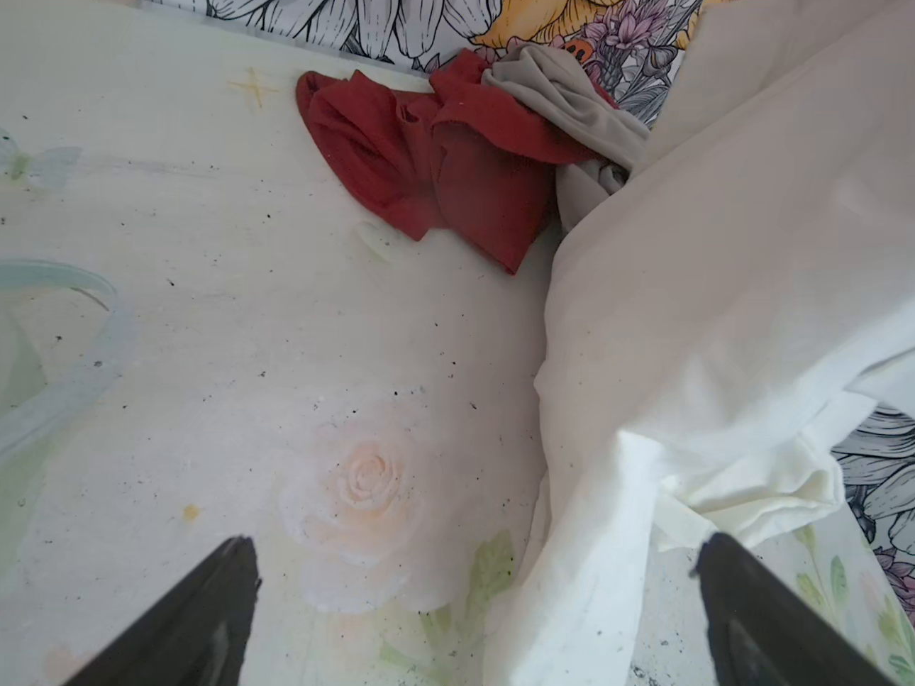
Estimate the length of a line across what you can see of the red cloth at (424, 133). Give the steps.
True size ≈ 18.5 cm
Edge pixels: (347, 80), (544, 216)
Size in the image = √((544 - 347)² + (216 - 80)²) = 239 px
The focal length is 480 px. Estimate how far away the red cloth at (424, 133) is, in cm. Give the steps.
Depth = focal length × true size / size in the image = 480 × 18.5 / 239 = 37.2 cm
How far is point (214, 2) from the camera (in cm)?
37.0
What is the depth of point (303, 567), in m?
0.235
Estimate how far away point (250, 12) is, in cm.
38.5
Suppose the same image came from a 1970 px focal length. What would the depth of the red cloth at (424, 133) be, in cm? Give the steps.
Depth = focal length × true size / size in the image = 1970 × 18.5 / 239 = 152.5 cm
